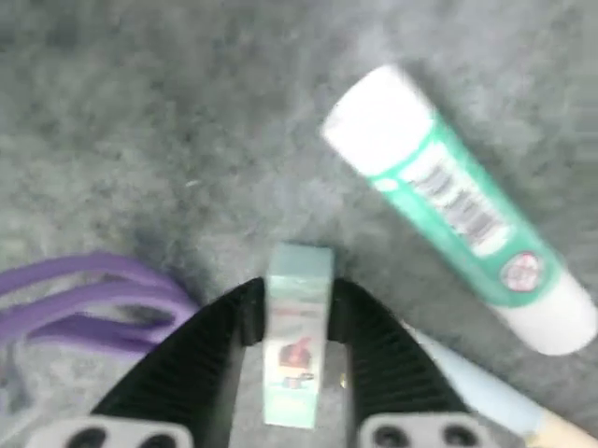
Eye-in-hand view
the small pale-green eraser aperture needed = 0.018 m
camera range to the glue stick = 0.110 m
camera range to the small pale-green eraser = 0.131 m
